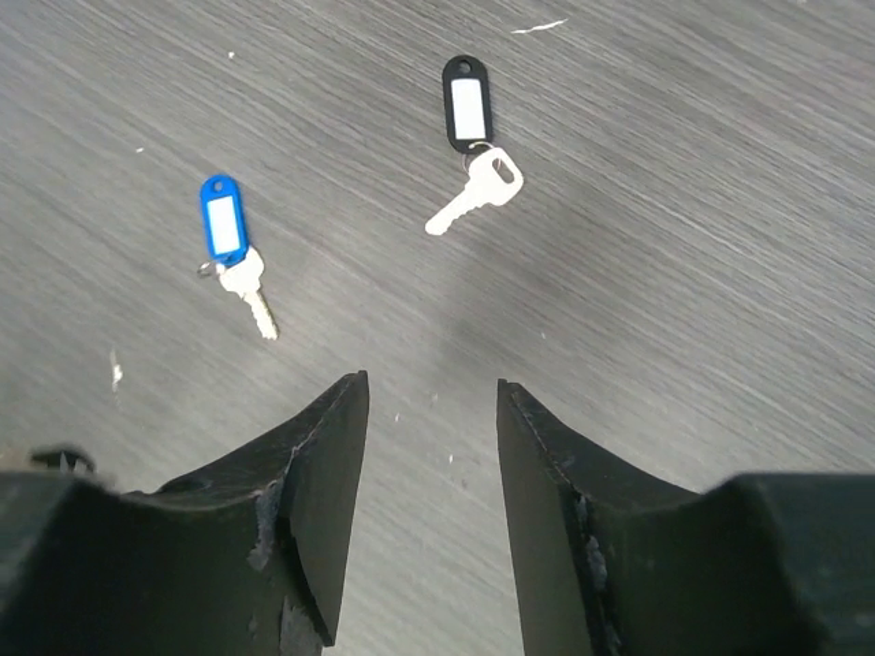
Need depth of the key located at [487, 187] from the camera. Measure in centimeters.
It's roughly 25.8 cm from the lens.
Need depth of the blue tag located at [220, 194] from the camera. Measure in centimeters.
It's roughly 28.1 cm from the lens.
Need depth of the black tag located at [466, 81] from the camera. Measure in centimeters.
It's roughly 25.1 cm from the lens.
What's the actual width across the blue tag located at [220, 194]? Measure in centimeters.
Maybe 2.1 cm.
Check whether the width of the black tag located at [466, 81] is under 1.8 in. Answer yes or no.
Yes
